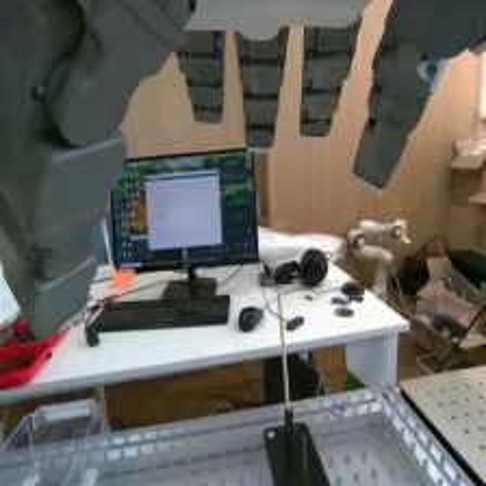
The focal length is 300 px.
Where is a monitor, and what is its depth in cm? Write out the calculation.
Position in the image: (189, 211)
Endpoints: (113, 215), (254, 208)
Size in pixels = √((254 − 113)² + (215 − 208)²) = 141 px
Actual size ≈ 52.1 cm
Distance = focal length × actual size / size in pixels = 300 × 52.1 / 141 = 110.9 cm
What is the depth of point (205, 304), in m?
1.004
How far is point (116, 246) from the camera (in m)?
1.102
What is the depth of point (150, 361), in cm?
77.0
